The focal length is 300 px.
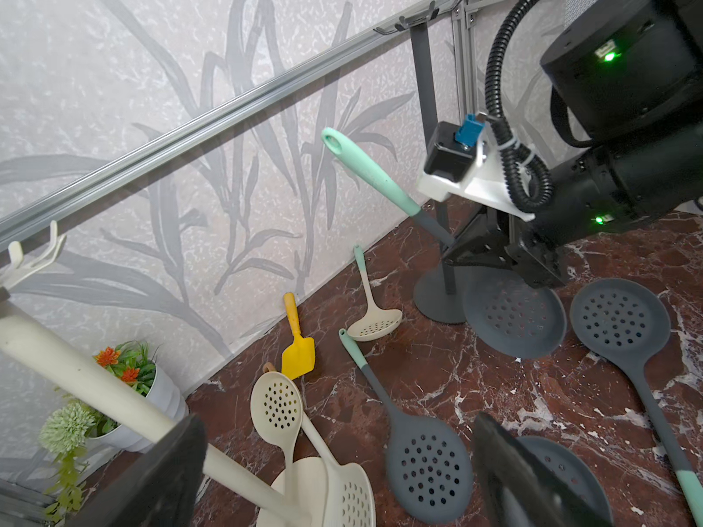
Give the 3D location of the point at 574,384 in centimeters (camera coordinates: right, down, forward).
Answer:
(29.3, 14.8, 40.2)

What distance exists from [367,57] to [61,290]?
0.67 meters

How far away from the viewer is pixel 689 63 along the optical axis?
0.16 meters

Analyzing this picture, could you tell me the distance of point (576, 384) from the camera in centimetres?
40.2

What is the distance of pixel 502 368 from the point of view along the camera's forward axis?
1.453 ft

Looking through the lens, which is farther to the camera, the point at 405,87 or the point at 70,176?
the point at 405,87

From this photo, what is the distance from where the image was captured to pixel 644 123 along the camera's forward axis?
174mm

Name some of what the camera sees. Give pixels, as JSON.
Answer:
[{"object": "grey skimmer", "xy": [369, 171]}]

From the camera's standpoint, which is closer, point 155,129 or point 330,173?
point 155,129

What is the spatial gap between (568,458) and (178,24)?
2.318 feet

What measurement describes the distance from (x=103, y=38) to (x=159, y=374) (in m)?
0.47

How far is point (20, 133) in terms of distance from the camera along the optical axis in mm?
365

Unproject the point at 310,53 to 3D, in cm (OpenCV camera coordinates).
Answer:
(-7.6, -36.3, 54.0)

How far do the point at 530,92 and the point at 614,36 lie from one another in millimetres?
635

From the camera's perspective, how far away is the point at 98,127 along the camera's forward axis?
40.6 centimetres

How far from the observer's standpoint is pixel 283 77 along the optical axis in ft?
1.62

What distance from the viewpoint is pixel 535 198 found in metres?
0.23

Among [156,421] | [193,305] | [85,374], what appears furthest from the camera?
[193,305]
